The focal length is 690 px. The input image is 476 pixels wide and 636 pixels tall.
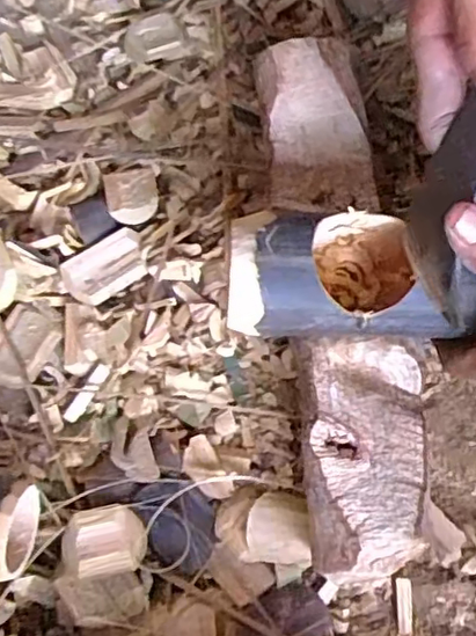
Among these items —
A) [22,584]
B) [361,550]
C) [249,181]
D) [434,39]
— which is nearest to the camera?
[434,39]

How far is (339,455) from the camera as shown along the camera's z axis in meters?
0.391

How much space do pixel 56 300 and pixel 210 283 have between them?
107 mm

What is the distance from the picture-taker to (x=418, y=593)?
428 mm

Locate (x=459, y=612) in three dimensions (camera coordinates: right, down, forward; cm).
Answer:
(13.8, 18.4, 42.4)

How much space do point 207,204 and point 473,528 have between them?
10.90 inches

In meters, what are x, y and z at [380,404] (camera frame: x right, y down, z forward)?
(0.085, 0.052, 0.405)

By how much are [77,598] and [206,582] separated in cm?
7.9

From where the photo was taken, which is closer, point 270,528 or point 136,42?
point 270,528

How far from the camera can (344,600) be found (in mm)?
428

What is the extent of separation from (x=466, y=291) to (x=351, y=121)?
0.144m

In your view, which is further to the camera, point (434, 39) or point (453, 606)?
point (453, 606)

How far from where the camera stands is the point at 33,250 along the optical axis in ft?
1.503

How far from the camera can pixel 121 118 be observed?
1.637 ft

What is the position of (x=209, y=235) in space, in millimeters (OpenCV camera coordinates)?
(-20, -56, 475)

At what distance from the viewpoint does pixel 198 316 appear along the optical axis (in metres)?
0.462

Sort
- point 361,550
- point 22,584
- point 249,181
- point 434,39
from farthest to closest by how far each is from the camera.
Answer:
point 249,181
point 22,584
point 361,550
point 434,39

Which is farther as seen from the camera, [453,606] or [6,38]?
[6,38]

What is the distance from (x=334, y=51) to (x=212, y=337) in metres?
0.200

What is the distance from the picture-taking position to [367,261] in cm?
40.7

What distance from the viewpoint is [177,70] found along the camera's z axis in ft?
1.665

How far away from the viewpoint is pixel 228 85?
505 millimetres

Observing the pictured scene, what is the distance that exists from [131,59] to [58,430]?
27.3cm
